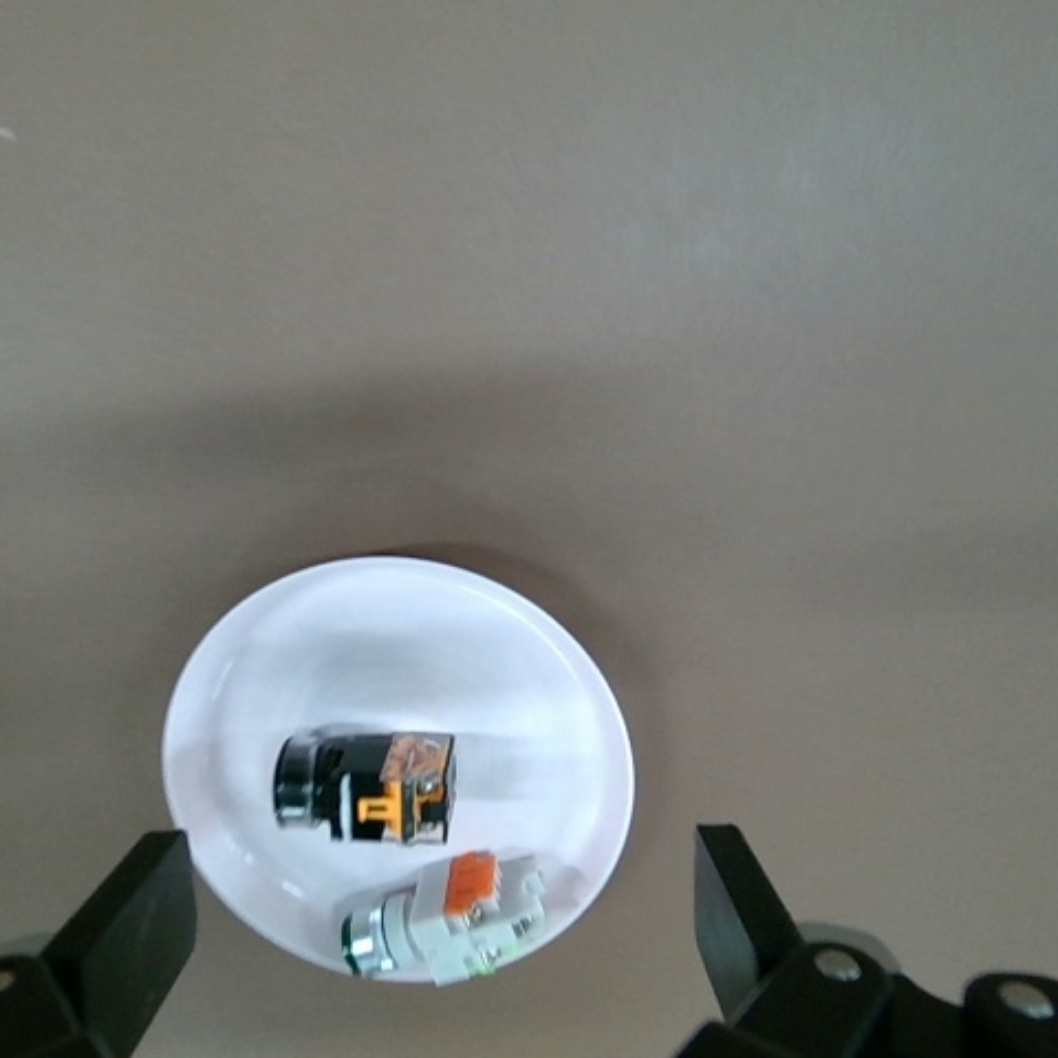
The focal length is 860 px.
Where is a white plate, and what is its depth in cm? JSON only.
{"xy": [378, 644], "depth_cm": 33.2}
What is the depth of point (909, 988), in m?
0.107
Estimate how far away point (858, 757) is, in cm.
33.5
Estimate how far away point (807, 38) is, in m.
0.274
